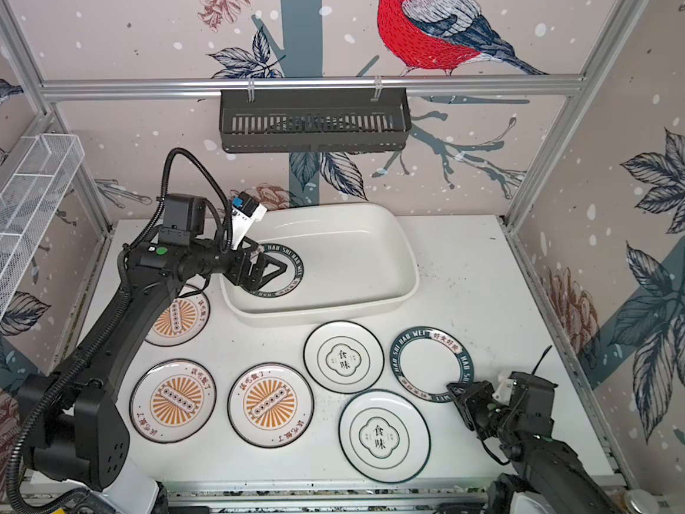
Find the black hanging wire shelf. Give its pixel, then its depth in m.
(272, 120), 0.957 m
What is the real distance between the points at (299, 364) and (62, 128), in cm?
78.8
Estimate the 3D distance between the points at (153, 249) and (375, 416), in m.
0.565
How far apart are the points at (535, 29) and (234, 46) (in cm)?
62.3
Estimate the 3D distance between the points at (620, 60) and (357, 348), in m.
0.813
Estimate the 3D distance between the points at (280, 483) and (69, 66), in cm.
96.8
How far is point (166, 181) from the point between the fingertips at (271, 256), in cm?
24.7
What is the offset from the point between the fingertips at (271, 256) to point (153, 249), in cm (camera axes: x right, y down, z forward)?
-15.9, -0.9, -20.1
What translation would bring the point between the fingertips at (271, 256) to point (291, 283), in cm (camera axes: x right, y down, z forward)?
4.2, 6.7, 27.5
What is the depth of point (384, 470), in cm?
81.0
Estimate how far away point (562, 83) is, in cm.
93.0
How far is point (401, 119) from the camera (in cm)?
93.7
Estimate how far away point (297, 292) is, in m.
1.062
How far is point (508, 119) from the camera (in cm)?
103.9
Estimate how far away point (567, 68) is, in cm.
92.8
